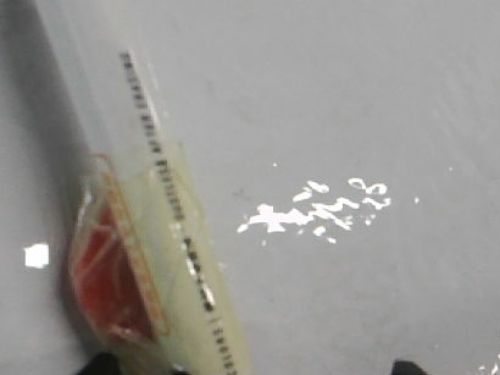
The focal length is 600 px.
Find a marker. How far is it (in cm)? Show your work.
Location: (144, 180)
Endpoints: (129, 264), (209, 237)
Apparent size = √((209 - 129)² + (264 - 237)²) = 84 px
Actual size ≈ 1.6 cm
Depth = focal length × actual size / apparent size = 600 × 1.6 / 84 = 11.4 cm
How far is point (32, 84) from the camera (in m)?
0.12
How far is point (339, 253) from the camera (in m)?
0.17
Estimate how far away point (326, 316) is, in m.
0.16
